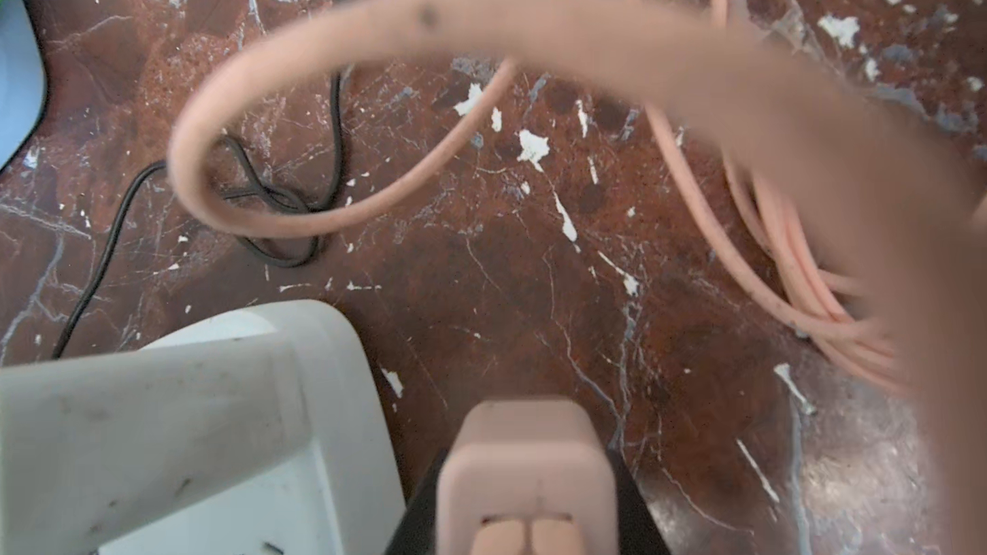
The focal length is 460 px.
To get farther from the white socket at (306, 517), which way should the gripper slide sideways in the camera's view, left or right?
[A] right [B] left
A
From the camera's viewpoint, on which side of the white charger at (81, 449) is the pink plug at (524, 462) located: left or right?
[A] left [B] right
B
Suppose a detector swapped the horizontal pixel positions of the white charger at (81, 449) and the white socket at (306, 517), with x growing rightward. Would the x-value it gives the white socket at (306, 517) be too small or too large?
[A] too small [B] too large
A
Would the white socket at (306, 517) need a longer hook than the pink plug at (524, 462) to pull it in to the camera?
[A] no [B] yes
B
